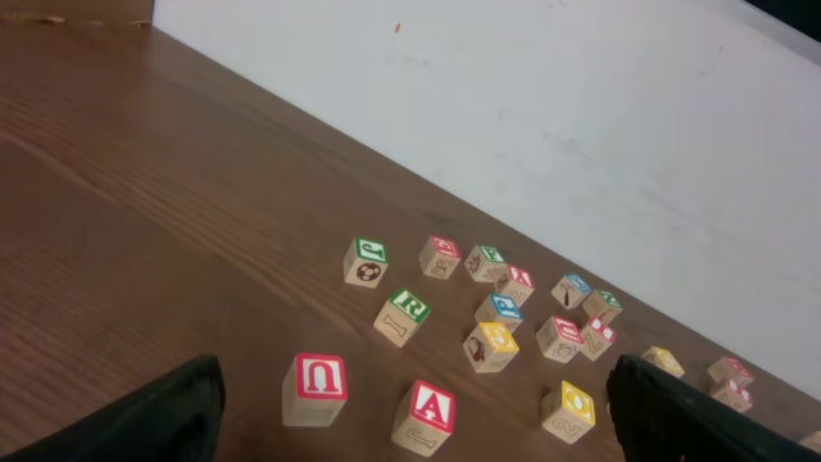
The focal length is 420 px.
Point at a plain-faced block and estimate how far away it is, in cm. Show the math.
Location: (314, 384)
Edge pixels: (314, 354), (314, 425)
Span in the image = 425 − 354 = 71 px
Real span ≈ 4.1 cm
Depth = focal length × real span ÷ span in the image = 420 × 4.1 ÷ 71 = 24.3 cm
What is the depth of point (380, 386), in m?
0.296
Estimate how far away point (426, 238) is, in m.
0.490
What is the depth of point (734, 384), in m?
0.480
